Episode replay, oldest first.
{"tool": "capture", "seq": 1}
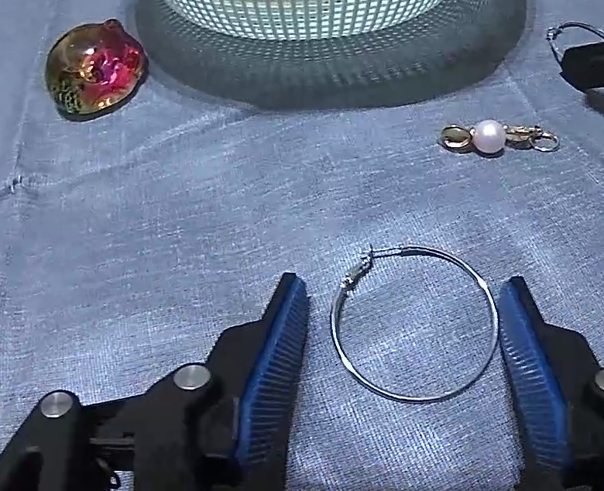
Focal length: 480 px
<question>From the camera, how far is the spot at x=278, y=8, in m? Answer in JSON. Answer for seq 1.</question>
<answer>{"value_m": 0.157}</answer>
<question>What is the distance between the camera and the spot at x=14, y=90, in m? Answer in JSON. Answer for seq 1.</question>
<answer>{"value_m": 0.198}</answer>
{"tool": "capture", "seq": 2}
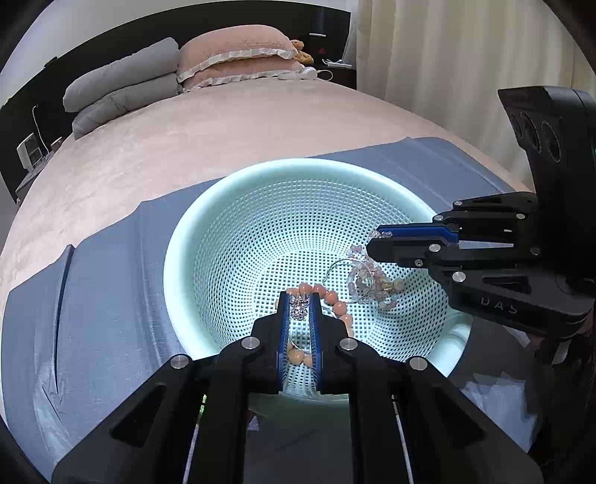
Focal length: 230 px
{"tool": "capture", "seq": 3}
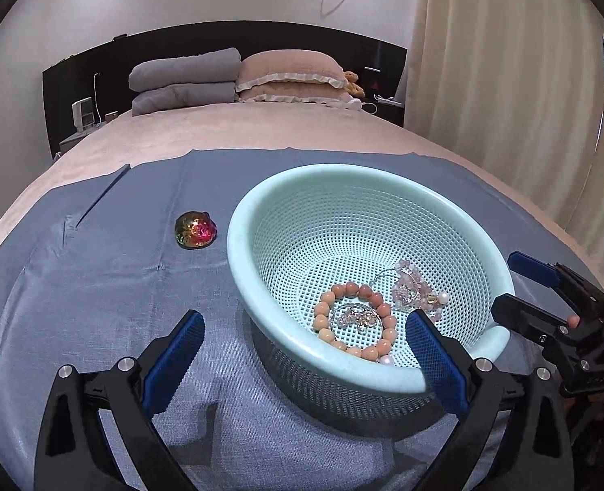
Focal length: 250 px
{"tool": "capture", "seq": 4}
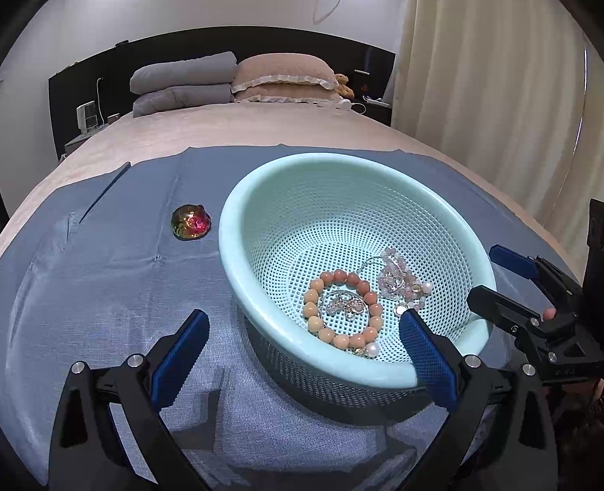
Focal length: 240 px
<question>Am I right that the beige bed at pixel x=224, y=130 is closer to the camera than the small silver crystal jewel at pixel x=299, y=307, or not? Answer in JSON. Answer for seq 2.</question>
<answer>{"value": false}</answer>
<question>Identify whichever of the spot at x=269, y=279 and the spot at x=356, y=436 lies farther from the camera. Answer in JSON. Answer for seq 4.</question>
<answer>{"value": "spot at x=269, y=279"}</answer>
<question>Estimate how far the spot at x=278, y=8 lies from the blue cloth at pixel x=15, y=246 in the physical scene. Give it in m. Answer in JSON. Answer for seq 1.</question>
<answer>{"value_m": 0.128}</answer>
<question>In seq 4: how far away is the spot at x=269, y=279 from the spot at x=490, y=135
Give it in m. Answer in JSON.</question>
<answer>{"value_m": 1.339}</answer>
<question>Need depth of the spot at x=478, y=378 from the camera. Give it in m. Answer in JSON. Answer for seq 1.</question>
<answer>{"value_m": 0.111}</answer>
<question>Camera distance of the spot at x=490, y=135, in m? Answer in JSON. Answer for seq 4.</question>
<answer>{"value_m": 0.841}</answer>
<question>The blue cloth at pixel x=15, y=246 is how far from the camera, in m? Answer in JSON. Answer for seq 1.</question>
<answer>{"value_m": 0.149}</answer>
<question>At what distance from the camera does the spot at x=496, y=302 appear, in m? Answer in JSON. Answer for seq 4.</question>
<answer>{"value_m": 0.104}</answer>
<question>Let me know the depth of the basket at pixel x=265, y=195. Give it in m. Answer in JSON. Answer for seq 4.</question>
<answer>{"value_m": 0.189}</answer>
